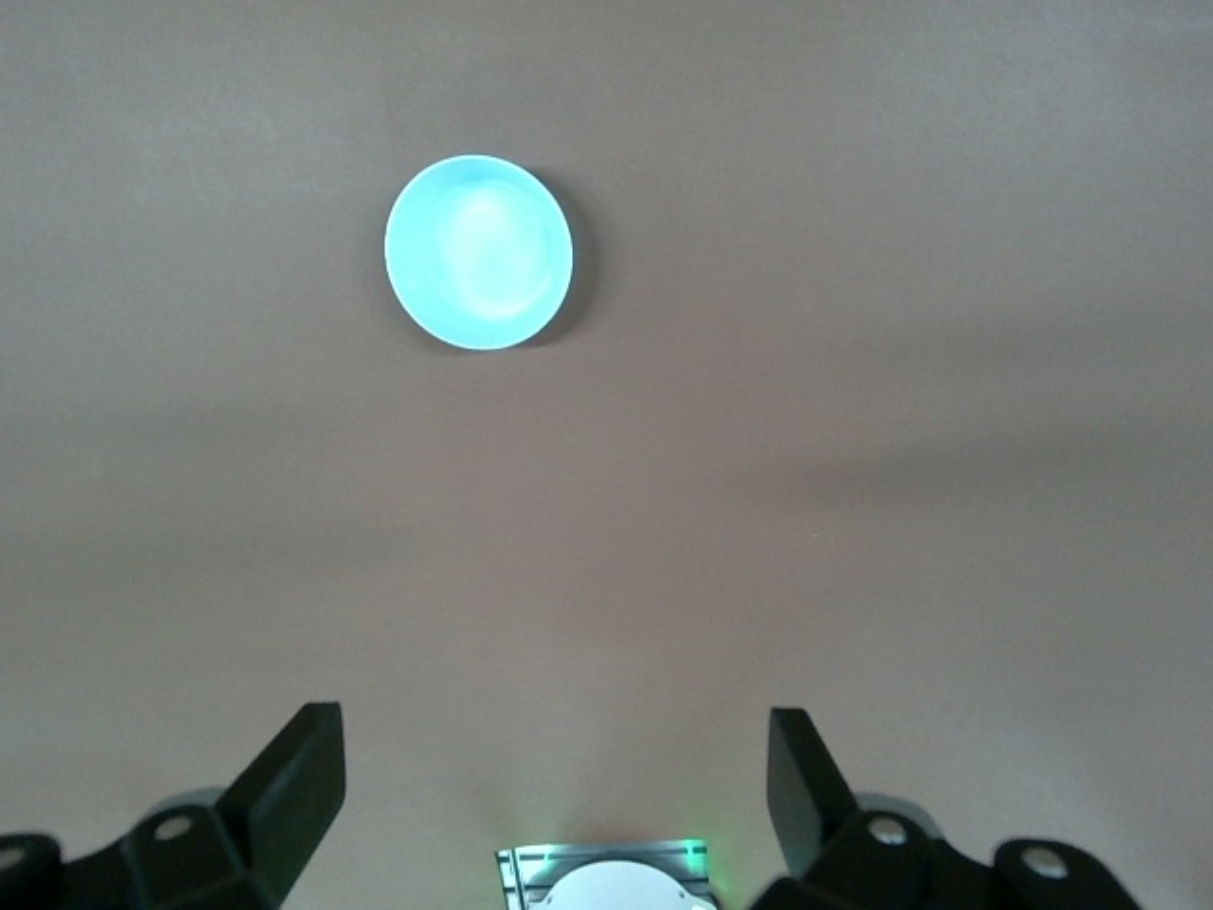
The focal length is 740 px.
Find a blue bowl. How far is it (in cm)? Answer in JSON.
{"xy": [478, 245], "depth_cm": 50.0}
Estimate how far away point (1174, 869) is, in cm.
67.4
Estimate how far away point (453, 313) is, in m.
0.506
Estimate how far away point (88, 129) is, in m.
0.485
